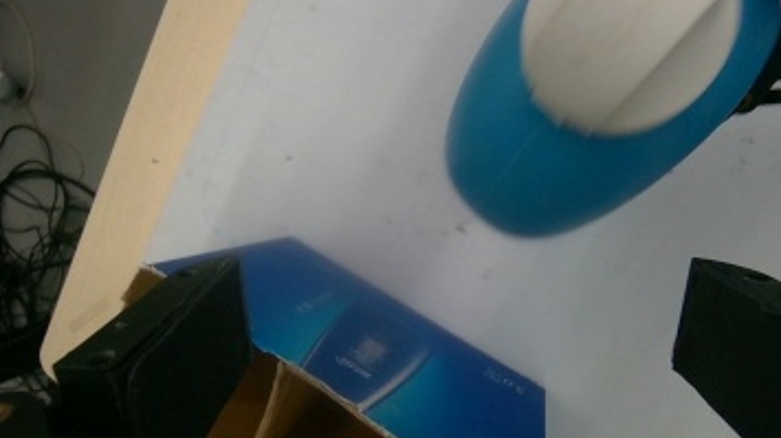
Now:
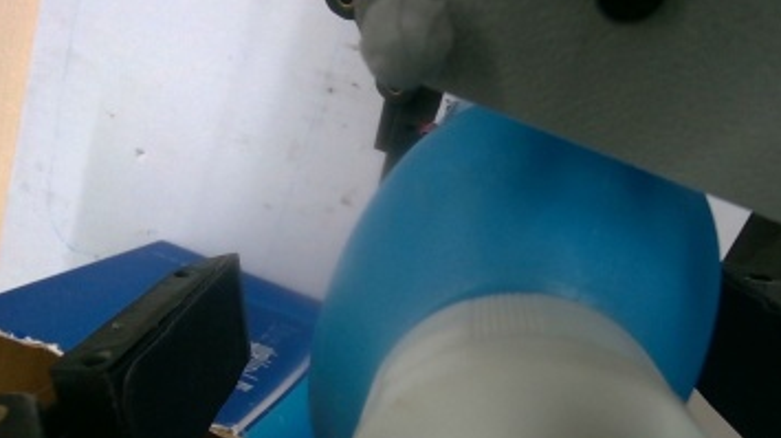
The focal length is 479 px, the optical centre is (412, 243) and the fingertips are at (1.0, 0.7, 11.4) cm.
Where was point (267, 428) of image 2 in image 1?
[385, 412]
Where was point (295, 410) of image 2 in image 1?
[408, 402]
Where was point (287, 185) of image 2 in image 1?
[410, 206]
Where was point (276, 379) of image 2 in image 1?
[389, 372]
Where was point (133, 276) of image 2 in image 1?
[260, 265]
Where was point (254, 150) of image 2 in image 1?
[386, 171]
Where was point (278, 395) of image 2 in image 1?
[392, 386]
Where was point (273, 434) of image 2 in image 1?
[390, 418]
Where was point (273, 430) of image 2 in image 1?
[390, 415]
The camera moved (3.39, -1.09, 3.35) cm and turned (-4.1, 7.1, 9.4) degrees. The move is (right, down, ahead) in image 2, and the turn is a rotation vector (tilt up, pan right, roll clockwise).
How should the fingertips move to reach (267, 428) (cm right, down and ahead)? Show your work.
In image 1: (385, 412)
Lens distortion: small
Corrected for the turn = (385, 412) rotated by (4.1, -7.1, -9.4) degrees = (351, 383)
Parallax in x = 351 - 267 = 84 px
Pixels from centre = 351 - 412 = -61 px
Depth = (focal length * move right - pixels from centre * move ahead) / parallax = (479 * 3.39 - (-61) * 3.35) / 84 = (1623.81 - (-204.35)) / 84 = 1828.16 / 84 = 21.8 cm
Right of the camera = (x - centre x) * depth / focal length = (267 - 412) * 21.8 / 479 = -6.6 cm
Down from the camera = (y - centre y) * depth / focal length = (428 - 243) * 21.8 / 479 = 8.4 cm
Offset = (right, down, depth) - fingertips = (-6.6, 8.4, 21.8) - (1.0, 0.7, 11.4) = (-7.6, 7.7, 10.4) cm
Is that point where the fingertips would close? no
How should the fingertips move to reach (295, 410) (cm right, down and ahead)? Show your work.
In image 1: (408, 402)
Lens distortion: small
Corrected for the turn = (408, 402) rotated by (4.1, -7.1, -9.4) degrees = (372, 369)
Parallax in x = 372 - 295 = 77 px
Pixels from centre = 372 - 412 = -40 px
Depth = (focal length * move right - pixels from centre * move ahead) / parallax = (479 * 3.39 - (-40) * 3.35) / 77 = (1623.81 - (-134)) / 77 = 1757.81 / 77 = 22.8 cm
Right of the camera = (x - centre x) * depth / focal length = (295 - 412) * 22.8 / 479 = -5.6 cm
Down from the camera = (y - centre y) * depth / focal length = (410 - 243) * 22.8 / 479 = 7.9 cm
Offset = (right, down, depth) - fingertips = (-5.6, 7.9, 22.8) - (1.0, 0.7, 11.4) = (-6.6, 7.2, 11.4) cm
Is that point where the fingertips would close? no
